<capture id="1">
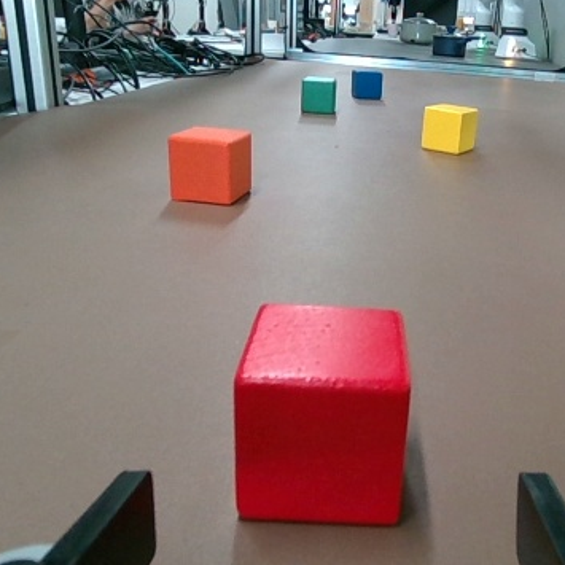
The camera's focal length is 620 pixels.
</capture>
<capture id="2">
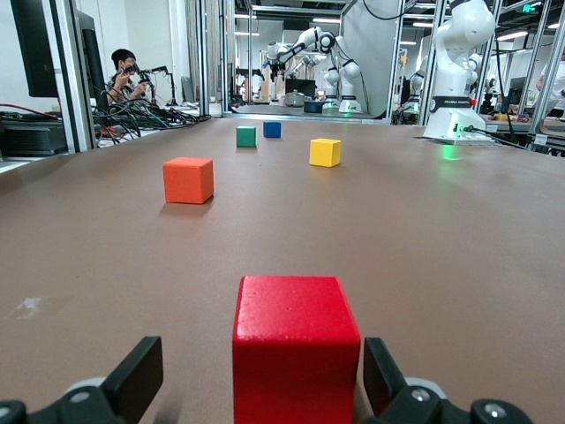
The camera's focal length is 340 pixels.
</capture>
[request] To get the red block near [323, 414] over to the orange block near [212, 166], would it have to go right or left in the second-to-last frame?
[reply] left
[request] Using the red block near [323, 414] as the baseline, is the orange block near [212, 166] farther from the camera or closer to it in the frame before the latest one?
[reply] farther
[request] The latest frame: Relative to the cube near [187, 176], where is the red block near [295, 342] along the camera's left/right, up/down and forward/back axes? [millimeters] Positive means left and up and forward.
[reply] [-123, -95, -291]
